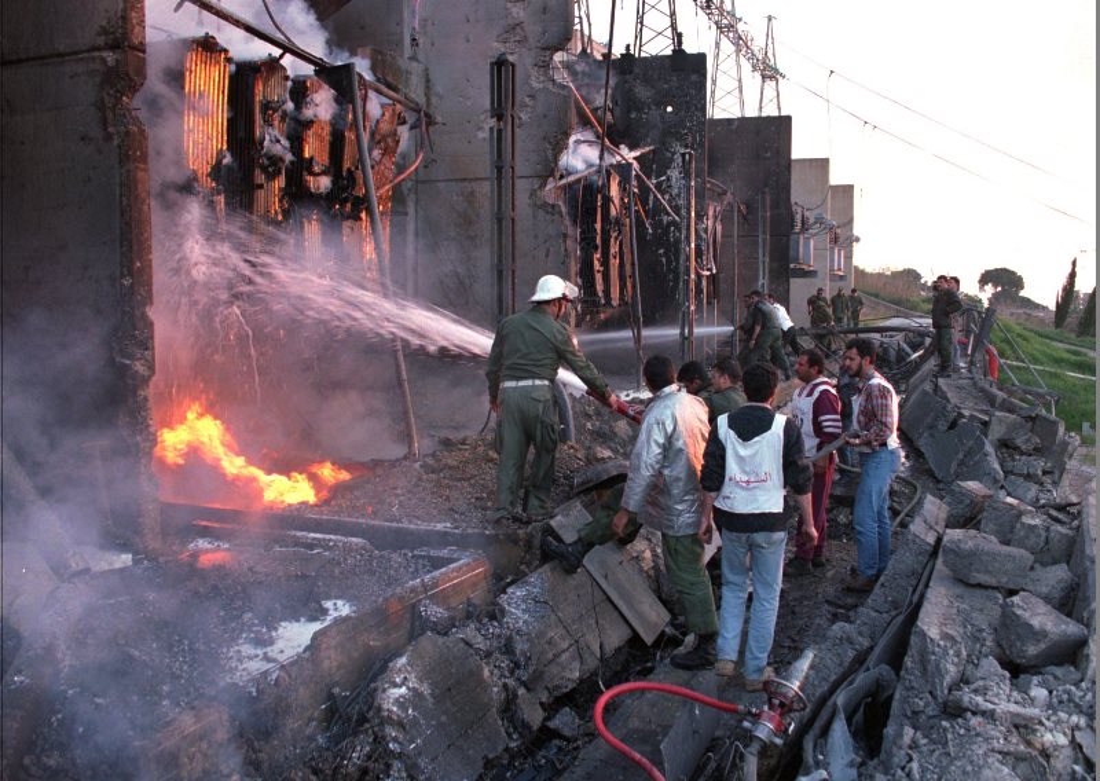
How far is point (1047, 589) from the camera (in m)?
4.875
